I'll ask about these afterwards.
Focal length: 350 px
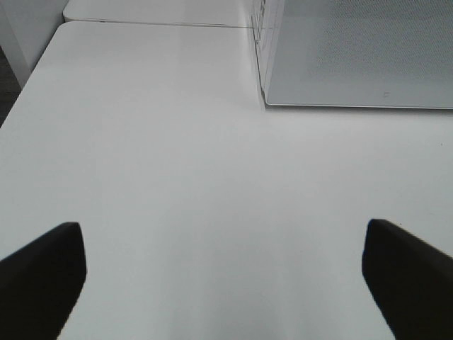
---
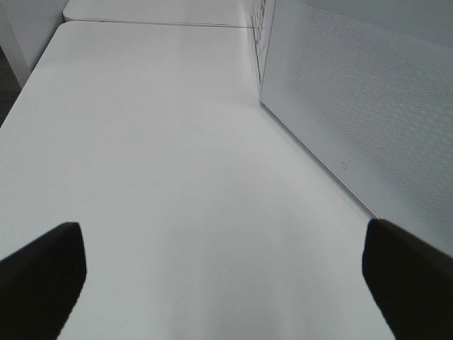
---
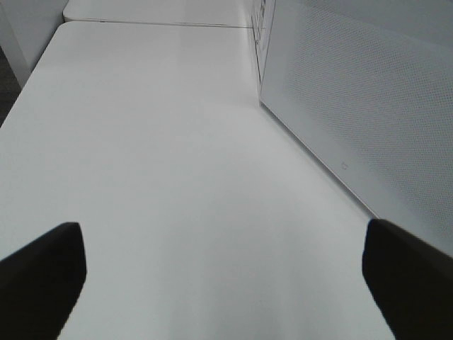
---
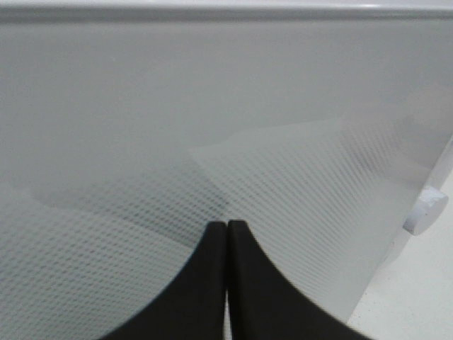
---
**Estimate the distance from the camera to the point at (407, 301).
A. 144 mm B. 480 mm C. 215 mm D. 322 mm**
D. 322 mm

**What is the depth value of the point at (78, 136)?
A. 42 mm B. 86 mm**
B. 86 mm

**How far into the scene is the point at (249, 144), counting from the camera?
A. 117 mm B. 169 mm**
A. 117 mm

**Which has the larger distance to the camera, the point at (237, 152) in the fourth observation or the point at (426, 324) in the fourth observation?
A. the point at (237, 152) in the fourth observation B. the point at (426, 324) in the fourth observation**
B. the point at (426, 324) in the fourth observation

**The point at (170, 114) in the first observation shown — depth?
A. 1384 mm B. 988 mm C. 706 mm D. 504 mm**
D. 504 mm

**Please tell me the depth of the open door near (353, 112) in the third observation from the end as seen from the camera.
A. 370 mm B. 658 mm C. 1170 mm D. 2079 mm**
A. 370 mm

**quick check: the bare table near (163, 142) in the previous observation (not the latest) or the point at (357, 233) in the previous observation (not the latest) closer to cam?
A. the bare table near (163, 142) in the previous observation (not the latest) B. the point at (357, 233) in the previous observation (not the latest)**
B. the point at (357, 233) in the previous observation (not the latest)

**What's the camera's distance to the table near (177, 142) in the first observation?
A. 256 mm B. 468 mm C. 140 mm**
B. 468 mm

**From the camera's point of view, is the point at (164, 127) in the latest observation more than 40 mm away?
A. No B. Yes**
B. Yes

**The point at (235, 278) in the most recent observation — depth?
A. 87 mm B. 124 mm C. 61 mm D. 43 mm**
A. 87 mm

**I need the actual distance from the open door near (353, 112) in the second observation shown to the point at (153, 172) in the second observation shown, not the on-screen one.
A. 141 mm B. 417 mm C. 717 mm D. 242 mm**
D. 242 mm

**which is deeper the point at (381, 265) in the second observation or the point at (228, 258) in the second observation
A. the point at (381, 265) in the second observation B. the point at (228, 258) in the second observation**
B. the point at (228, 258) in the second observation

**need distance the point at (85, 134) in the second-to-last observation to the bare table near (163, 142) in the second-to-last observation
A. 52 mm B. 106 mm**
B. 106 mm

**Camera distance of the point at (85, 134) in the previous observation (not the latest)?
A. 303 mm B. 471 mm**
B. 471 mm

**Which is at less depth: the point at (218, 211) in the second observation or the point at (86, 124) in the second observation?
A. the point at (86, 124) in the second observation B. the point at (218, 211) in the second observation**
B. the point at (218, 211) in the second observation

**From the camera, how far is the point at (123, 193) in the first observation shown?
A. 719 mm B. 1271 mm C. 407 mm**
C. 407 mm

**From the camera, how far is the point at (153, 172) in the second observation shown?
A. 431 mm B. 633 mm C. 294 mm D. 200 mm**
A. 431 mm

